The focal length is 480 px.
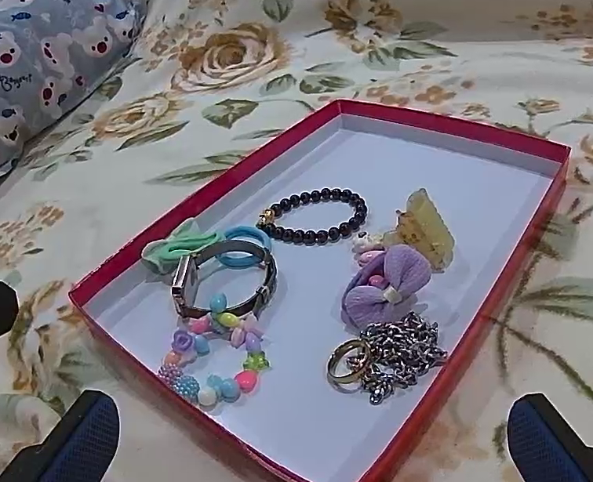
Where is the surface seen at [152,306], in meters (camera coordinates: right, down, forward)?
(-0.091, 0.041, 0.294)

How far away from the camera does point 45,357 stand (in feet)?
0.94

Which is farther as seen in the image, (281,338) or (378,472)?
(281,338)

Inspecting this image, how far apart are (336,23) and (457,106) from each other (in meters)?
0.24

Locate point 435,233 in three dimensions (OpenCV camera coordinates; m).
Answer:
(0.079, -0.005, 0.267)

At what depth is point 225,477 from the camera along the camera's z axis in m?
0.19

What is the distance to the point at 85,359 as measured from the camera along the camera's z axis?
0.27 m

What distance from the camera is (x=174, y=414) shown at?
22.6 centimetres

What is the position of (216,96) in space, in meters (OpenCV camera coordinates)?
(-0.103, -0.188, 0.602)

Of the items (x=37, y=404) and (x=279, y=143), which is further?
(x=279, y=143)

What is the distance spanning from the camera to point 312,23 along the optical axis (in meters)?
0.59

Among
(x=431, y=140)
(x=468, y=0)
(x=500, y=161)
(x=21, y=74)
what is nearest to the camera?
(x=500, y=161)

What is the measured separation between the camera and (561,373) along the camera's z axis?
195 millimetres

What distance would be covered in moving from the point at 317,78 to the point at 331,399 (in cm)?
43.0

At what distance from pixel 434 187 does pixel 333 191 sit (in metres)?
0.07

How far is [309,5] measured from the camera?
0.58 metres

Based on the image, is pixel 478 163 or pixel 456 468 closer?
pixel 456 468

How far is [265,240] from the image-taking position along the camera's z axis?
31.8cm

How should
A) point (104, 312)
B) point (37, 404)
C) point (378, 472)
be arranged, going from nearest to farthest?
point (378, 472) < point (37, 404) < point (104, 312)

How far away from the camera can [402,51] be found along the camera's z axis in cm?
54.0

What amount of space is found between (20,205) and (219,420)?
448 millimetres

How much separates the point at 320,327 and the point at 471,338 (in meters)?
0.08

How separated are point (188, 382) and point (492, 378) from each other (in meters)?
0.15
